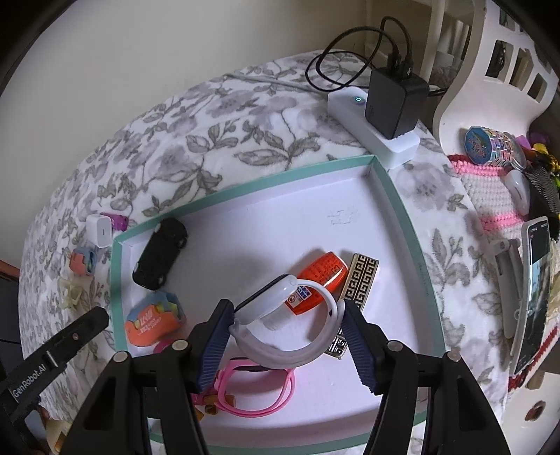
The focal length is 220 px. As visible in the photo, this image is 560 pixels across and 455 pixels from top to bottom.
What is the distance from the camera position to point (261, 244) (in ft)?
0.624

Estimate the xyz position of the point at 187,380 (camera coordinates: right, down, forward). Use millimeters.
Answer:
(-33, 46, 59)

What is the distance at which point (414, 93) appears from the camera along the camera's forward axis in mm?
116

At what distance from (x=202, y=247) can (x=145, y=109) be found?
38.3 cm

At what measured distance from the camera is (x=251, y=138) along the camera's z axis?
233mm

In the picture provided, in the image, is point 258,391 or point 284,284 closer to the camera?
point 284,284

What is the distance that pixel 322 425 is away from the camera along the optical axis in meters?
0.135

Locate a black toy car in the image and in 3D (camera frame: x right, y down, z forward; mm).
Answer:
(159, 259), at (-120, 13, 184)

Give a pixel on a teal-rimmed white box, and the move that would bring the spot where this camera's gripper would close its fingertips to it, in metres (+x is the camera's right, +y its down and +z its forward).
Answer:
(403, 210), offset (0.094, -0.065, 0.023)

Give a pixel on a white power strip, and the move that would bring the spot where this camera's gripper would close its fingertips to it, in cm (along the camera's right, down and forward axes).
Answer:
(371,130), offset (8.7, -15.4, 5.2)

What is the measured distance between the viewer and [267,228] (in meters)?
0.194

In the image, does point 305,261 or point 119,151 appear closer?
point 305,261

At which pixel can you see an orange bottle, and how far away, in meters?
(322, 277), 0.153 meters

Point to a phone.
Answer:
(532, 294)

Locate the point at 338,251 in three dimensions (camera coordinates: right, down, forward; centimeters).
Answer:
(4.6, 0.4, 17.8)

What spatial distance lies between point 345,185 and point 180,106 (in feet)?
1.069

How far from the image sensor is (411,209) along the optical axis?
7.10 inches

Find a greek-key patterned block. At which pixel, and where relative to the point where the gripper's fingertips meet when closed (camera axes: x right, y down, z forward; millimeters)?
[361,280], offset (56, -11, 23)

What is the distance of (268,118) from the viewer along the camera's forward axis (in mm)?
235

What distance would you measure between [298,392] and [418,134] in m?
0.308

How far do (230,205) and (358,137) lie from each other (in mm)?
158

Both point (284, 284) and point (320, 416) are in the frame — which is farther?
point (320, 416)

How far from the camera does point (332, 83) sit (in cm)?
25.1
